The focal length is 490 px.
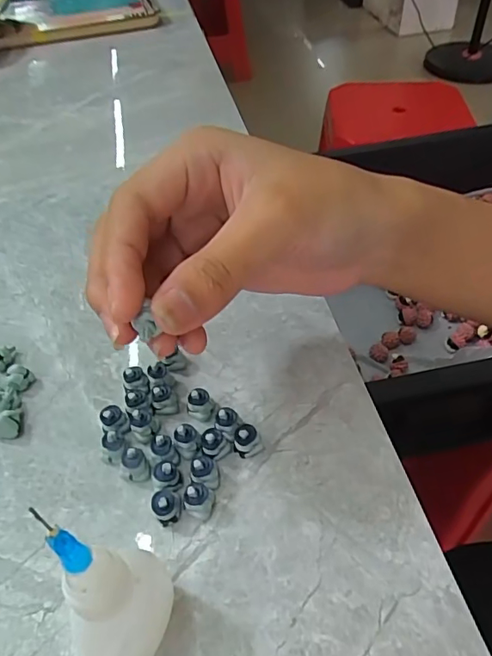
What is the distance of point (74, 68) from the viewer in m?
0.517

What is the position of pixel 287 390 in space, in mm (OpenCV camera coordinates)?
(20, 30, 234)

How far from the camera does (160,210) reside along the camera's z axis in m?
0.174

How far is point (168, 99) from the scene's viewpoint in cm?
46.2

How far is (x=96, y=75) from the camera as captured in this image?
1.637ft

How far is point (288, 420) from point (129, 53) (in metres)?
0.476

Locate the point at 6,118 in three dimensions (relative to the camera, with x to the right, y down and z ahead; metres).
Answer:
(-0.217, -0.189, 0.446)

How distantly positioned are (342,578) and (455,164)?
681 mm

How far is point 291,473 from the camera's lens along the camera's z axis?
206 mm

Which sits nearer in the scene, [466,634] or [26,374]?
[466,634]

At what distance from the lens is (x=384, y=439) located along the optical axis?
0.216 metres

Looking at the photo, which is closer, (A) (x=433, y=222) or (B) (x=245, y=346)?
(A) (x=433, y=222)

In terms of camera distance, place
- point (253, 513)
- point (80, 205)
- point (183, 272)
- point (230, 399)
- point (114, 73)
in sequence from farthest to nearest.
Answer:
point (114, 73), point (80, 205), point (230, 399), point (253, 513), point (183, 272)

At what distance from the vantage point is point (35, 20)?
650 mm

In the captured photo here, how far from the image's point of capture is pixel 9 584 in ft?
0.596

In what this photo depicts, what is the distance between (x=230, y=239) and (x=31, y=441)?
0.438 feet

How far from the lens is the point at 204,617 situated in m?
0.171

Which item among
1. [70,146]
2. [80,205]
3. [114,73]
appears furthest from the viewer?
[114,73]

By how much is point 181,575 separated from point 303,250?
0.126 meters

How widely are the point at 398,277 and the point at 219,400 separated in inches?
3.93

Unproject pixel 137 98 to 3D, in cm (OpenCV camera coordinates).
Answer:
(-10.2, -21.4, 46.0)

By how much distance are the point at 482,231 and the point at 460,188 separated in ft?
1.928

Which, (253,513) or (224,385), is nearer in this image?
(253,513)
